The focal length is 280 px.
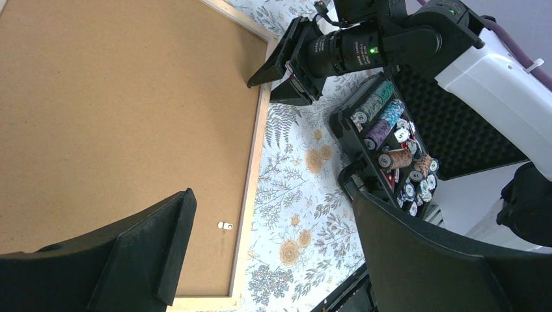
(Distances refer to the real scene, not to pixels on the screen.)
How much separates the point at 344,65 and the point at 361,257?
1.287ft

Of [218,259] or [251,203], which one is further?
[251,203]

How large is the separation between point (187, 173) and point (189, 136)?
0.052 meters

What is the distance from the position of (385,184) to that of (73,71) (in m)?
0.538

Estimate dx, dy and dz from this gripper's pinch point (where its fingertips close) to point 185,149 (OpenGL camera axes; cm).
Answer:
(-12.1, 3.2, -22.7)

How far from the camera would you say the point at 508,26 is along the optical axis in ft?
1.976

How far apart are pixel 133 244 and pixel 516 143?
1.238 ft

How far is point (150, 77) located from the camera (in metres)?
0.362

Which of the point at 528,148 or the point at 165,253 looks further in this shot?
the point at 528,148

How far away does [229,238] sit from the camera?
39.8 centimetres

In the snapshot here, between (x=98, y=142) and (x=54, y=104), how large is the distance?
5.6cm

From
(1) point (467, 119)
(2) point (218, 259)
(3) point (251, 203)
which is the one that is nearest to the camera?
(2) point (218, 259)

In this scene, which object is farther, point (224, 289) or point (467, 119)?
point (467, 119)

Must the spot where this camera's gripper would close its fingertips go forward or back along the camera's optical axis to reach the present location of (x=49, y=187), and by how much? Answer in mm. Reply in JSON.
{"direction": "forward", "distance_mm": 131}

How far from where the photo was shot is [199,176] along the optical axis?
1.258 ft

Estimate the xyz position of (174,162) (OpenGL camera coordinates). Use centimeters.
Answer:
(-13.4, -0.5, -36.4)

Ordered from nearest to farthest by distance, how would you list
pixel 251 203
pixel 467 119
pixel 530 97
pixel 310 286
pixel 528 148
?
pixel 530 97 < pixel 528 148 < pixel 251 203 < pixel 310 286 < pixel 467 119

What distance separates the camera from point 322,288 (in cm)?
49.3

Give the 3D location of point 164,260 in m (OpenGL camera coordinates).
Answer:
(-0.044, -0.040, -0.109)

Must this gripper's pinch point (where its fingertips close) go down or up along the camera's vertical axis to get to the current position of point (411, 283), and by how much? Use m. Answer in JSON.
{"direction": "down", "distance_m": 0.019}

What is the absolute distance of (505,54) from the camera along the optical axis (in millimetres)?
282

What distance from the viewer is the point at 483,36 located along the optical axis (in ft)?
0.928

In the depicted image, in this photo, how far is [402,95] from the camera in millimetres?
663

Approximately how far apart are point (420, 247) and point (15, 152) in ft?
1.155

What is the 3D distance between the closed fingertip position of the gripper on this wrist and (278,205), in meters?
0.316

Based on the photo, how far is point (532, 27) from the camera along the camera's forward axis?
577 mm

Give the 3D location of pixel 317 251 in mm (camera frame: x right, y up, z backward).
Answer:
(73, -166, -499)
